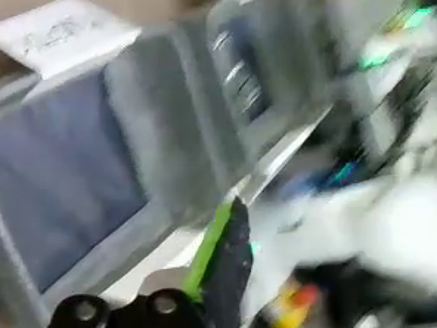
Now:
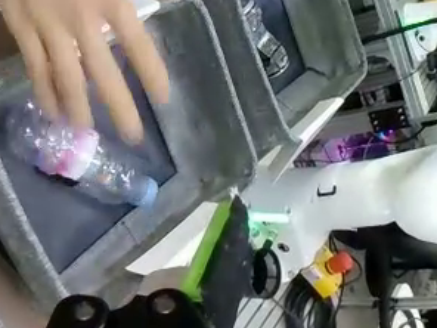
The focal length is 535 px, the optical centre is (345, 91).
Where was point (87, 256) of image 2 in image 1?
[65, 280]
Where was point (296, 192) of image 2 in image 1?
[260, 228]
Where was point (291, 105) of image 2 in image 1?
[258, 138]
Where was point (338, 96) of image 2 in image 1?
[303, 130]
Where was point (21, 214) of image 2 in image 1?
[5, 235]
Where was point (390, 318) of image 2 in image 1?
out of view
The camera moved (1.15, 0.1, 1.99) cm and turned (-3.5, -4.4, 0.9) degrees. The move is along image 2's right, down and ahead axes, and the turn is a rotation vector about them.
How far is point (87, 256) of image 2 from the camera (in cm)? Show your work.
In image 1: (65, 280)
Lens distortion: too large to triangulate
Depth by eye ≈ 43.7 cm
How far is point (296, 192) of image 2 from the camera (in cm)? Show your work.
In image 1: (260, 228)
Lens distortion: small
Without the rotation = (260, 228) rotated by (3.5, 4.4, -0.9) degrees = (304, 194)
Shift in x = 304 − 296 = 8 px, too small to triangulate
Depth by eye ≈ 82.2 cm
